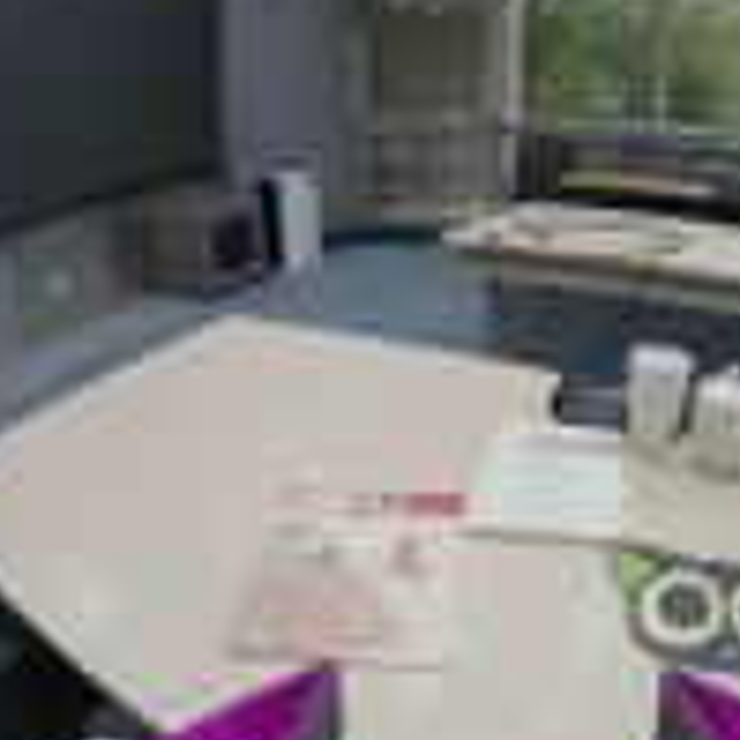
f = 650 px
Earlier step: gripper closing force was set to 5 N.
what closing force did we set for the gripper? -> 5 N
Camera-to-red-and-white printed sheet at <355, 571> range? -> 2.2 feet
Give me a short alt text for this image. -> Blurry view of a meeting-style room with printed papers and white containers on a pale table.
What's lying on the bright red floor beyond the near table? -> The floor isn't red, it's blue-grey.
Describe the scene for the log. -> A pale table in a room with a blue-grey floor holds two printed booklets or sheets, with white cup-like containers at the right. Behind it are another pale table with a dark cable on top, a large dark screen on the left, and windows with greenery outside. Purple and grey pointed shapes and part of a cartoon-like logo show along the lower edge.
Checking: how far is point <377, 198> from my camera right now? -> 19.5 feet
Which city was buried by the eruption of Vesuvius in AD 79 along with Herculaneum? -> Pompeii was buried in that eruption.
